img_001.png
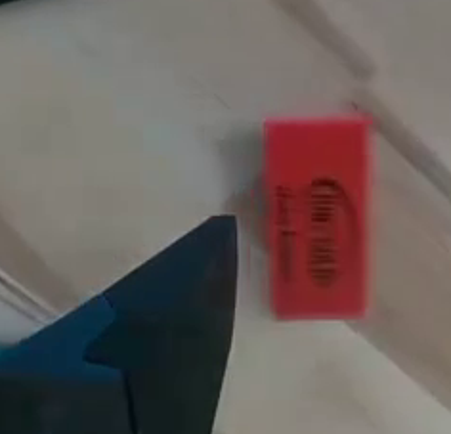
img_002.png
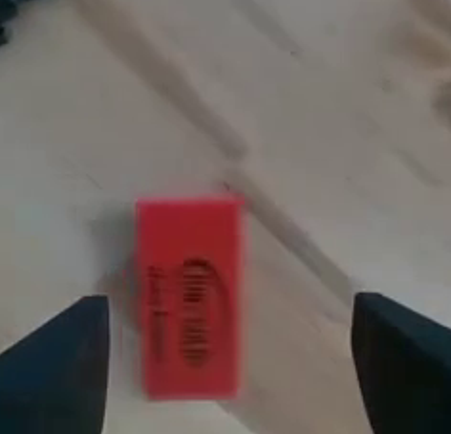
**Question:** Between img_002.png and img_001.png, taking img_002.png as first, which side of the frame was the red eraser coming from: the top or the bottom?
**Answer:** the bottom

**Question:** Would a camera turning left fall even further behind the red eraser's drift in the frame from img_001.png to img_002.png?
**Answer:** no

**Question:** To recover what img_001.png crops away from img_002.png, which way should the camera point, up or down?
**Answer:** up

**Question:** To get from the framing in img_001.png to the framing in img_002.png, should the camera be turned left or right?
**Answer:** right

